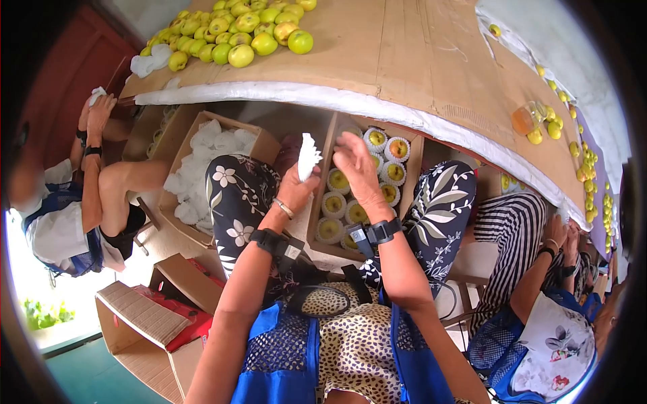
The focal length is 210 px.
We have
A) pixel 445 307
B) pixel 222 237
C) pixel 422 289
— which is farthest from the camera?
pixel 445 307

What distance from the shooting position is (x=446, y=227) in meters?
0.308

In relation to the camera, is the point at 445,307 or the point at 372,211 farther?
the point at 445,307

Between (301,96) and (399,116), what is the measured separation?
210mm

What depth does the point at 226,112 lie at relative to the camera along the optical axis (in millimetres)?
817

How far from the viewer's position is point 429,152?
0.804 meters

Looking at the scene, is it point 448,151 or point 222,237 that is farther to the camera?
point 448,151

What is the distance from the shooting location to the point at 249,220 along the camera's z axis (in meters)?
0.354

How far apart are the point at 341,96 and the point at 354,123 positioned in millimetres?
260

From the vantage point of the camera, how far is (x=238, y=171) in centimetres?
34.3

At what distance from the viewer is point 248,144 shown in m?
0.657

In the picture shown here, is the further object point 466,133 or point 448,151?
point 448,151

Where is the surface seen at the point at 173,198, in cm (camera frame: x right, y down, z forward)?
(-51.4, -3.8, 58.2)

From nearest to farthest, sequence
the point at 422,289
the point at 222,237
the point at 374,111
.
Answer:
the point at 422,289 → the point at 222,237 → the point at 374,111

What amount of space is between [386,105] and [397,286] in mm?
346

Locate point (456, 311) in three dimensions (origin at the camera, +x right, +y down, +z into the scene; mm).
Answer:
(576, 438, 664)

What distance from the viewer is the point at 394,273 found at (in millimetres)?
325

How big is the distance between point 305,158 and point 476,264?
34.06 inches

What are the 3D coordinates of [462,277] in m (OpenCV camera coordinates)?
(0.605, 0.294, 0.699)

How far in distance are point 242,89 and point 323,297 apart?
18.27 inches

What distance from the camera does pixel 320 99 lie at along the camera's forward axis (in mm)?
384

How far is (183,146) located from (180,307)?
1.775ft

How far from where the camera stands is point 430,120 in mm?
360
